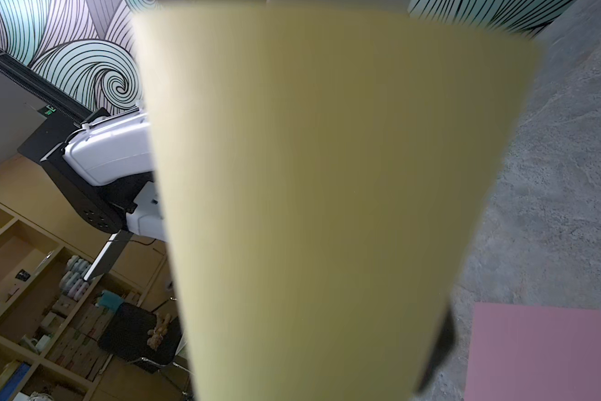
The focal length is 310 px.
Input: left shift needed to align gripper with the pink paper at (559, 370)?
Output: no
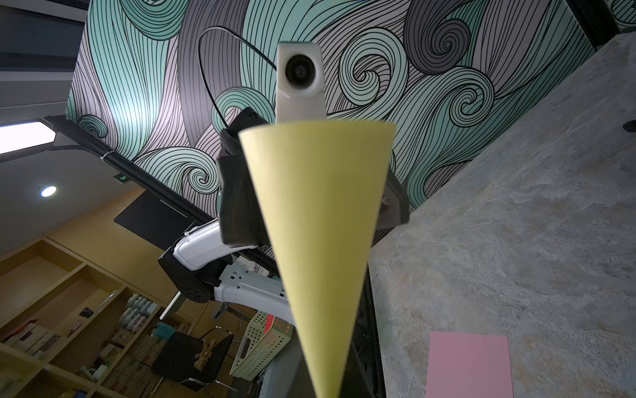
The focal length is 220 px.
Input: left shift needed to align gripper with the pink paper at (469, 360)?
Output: no
